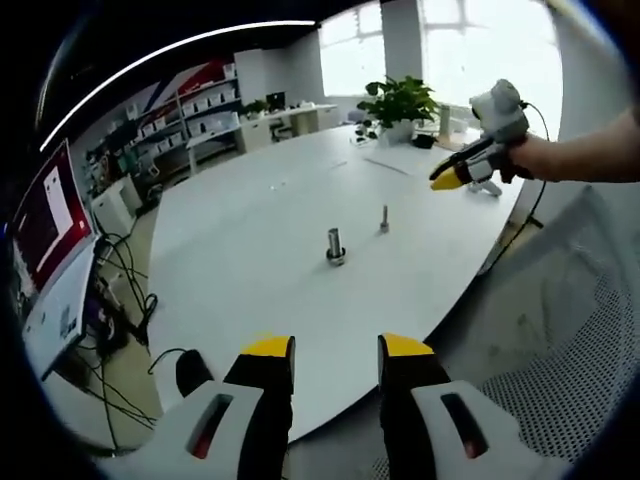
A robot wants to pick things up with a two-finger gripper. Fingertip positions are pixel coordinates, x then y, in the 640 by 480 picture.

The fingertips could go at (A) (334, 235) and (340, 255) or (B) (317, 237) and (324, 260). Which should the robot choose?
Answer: A

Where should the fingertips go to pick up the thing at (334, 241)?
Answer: [[317, 249], [351, 241]]

